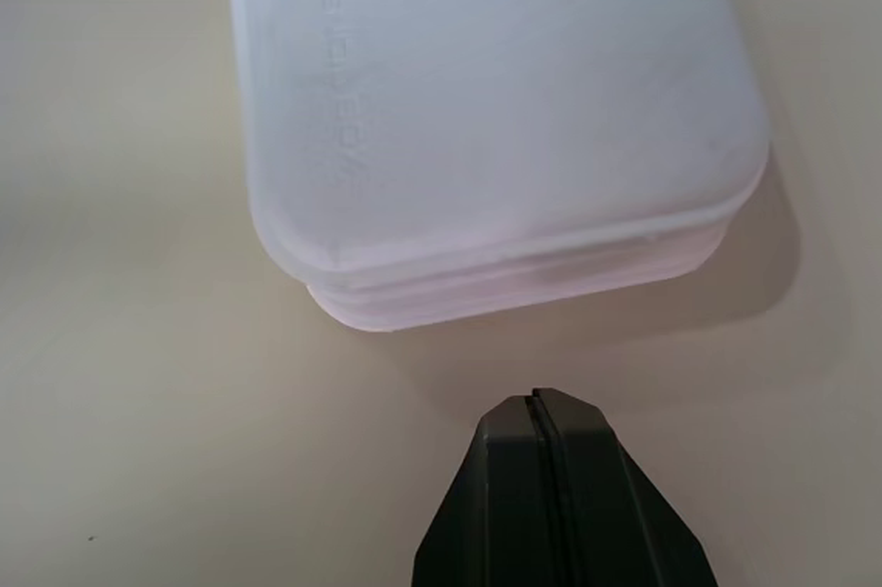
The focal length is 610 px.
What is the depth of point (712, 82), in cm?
10.0
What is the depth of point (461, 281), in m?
0.103
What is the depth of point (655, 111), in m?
0.098
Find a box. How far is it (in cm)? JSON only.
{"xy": [495, 128], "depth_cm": 9.9}
